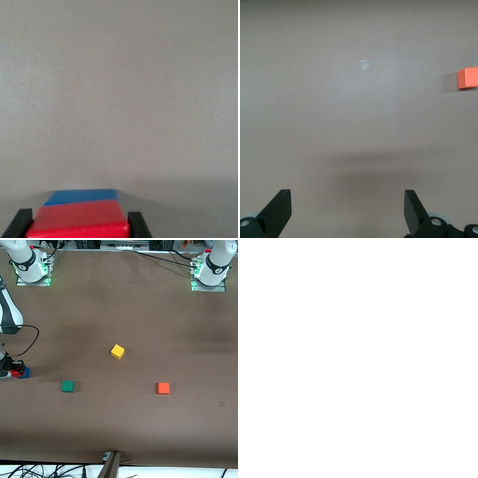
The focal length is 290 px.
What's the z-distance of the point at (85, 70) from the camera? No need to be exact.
9 inches
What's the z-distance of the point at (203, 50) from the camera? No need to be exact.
10 inches
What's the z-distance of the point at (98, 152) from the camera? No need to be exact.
9 inches
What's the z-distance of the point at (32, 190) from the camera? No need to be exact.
9 inches
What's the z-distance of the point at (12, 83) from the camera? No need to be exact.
9 inches
